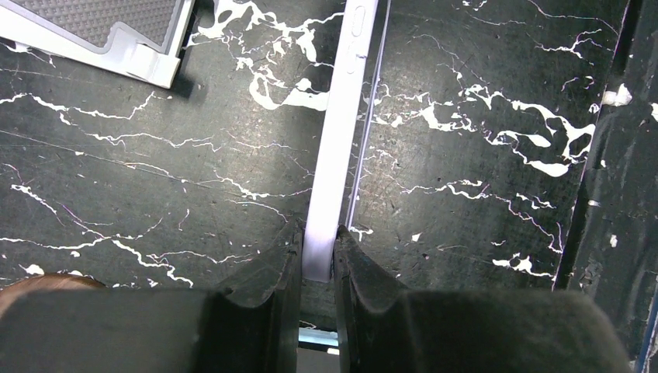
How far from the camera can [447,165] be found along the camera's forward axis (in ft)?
0.673

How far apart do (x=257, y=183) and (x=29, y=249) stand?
132mm

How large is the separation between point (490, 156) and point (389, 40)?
9.4cm

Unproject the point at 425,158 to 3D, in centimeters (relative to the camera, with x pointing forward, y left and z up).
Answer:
(20.4, -6.2, 1.9)

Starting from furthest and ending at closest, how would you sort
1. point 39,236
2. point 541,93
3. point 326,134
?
point 541,93 > point 39,236 > point 326,134

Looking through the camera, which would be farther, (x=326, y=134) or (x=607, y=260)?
(x=607, y=260)

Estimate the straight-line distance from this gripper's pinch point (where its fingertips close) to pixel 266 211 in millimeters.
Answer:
56

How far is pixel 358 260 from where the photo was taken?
98 mm

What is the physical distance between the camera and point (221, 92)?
0.632 feet

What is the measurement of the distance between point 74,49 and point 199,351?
21.0 cm

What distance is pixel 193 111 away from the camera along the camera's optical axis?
0.191 metres

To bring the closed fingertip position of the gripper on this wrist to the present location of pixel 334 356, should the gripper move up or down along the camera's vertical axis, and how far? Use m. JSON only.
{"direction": "down", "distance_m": 0.078}

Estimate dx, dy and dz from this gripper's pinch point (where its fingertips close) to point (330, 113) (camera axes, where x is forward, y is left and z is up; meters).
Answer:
(-0.027, -0.005, 0.045)

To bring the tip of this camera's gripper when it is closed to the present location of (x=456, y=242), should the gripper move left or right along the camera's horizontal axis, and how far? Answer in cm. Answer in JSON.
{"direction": "right", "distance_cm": 8.5}

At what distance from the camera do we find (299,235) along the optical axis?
122 millimetres

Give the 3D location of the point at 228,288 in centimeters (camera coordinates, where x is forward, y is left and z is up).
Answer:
(7.6, 2.1, -2.2)

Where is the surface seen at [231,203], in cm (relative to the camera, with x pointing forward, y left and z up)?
(19.5, 5.3, -0.8)

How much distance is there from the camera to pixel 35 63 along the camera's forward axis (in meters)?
0.184

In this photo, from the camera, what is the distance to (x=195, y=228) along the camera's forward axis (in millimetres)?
193

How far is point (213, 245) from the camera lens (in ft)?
0.637

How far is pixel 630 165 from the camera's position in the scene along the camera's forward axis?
0.715 feet

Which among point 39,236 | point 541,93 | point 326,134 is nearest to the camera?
point 326,134

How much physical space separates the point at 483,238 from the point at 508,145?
0.060 meters

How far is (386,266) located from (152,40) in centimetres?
17.8

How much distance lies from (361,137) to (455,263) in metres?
0.097

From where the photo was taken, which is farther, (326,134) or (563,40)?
(563,40)
